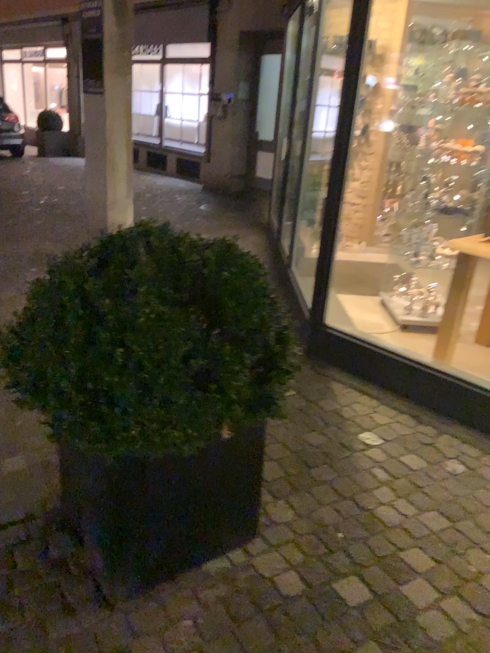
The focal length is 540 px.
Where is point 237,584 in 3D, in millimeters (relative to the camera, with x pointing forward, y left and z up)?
(1633, 20, -800)

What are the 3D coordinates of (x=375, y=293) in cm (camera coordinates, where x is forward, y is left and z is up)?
(446, -108, 21)

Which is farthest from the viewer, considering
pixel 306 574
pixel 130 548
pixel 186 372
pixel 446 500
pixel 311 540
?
pixel 446 500

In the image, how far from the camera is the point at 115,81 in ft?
13.9

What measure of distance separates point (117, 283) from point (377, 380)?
1.82 metres

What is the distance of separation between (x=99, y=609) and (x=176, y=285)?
3.10ft

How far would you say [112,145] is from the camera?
438 centimetres

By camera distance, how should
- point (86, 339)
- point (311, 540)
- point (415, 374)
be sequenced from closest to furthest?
1. point (86, 339)
2. point (311, 540)
3. point (415, 374)

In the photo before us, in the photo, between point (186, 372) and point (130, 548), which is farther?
point (130, 548)

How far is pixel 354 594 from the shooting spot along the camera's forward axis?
1624 mm

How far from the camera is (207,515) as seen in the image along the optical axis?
1670 millimetres

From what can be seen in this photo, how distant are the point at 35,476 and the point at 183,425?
3.37 ft

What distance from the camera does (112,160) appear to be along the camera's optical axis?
443 cm

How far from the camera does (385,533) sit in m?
1.88

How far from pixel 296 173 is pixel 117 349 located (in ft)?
10.2

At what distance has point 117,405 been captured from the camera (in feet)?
4.19

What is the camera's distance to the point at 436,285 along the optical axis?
3992 mm

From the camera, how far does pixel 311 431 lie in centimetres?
246

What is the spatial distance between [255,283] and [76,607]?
1.05 meters

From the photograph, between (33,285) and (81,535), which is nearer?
(33,285)

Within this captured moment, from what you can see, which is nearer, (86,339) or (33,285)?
(86,339)

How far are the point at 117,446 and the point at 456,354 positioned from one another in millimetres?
2581

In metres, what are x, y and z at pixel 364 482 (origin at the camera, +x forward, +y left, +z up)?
(2.14, -0.48, -0.64)
